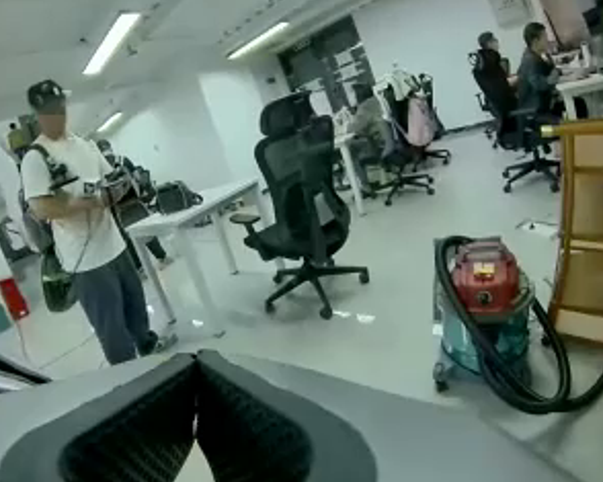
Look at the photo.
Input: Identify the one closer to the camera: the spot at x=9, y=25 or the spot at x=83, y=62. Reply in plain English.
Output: The nearer one is the spot at x=9, y=25.
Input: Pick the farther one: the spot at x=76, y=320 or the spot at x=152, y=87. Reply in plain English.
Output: It would be the spot at x=152, y=87.
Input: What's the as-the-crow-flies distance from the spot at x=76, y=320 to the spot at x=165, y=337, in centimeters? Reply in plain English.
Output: Roughly 129 cm in a straight line.
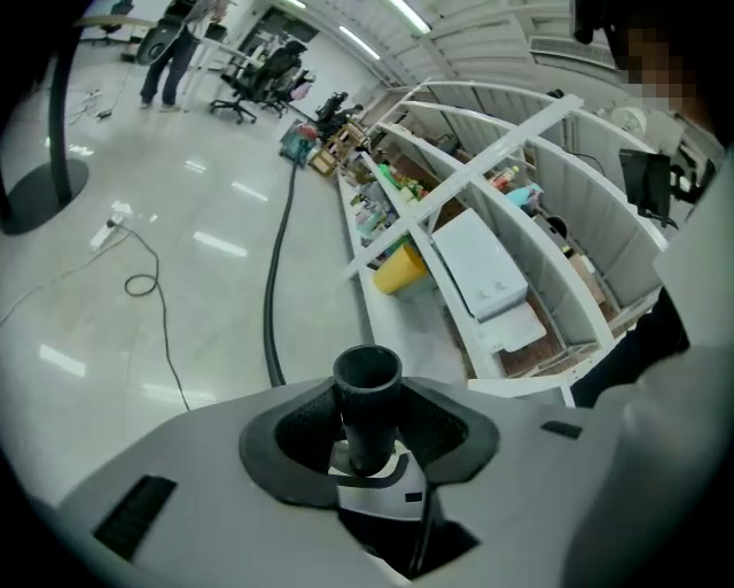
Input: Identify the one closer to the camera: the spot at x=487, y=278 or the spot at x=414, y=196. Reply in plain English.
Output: The nearer one is the spot at x=487, y=278.
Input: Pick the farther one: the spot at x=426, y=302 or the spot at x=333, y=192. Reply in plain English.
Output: It would be the spot at x=333, y=192.
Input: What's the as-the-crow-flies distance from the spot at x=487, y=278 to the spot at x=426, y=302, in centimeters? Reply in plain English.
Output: Roughly 93 cm in a straight line.
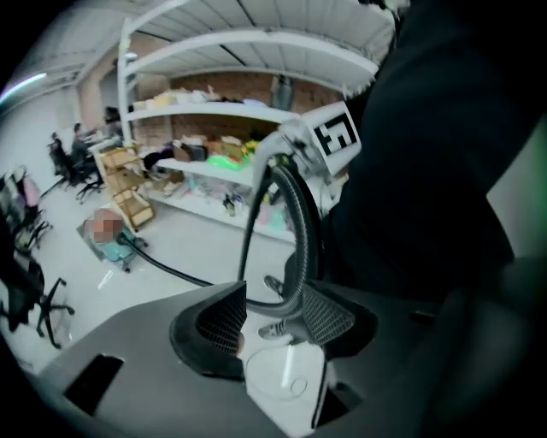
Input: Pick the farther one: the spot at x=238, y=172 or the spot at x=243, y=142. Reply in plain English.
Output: It would be the spot at x=243, y=142.
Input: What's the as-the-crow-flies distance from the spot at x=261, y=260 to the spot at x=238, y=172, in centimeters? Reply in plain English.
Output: Roughly 75 cm in a straight line.
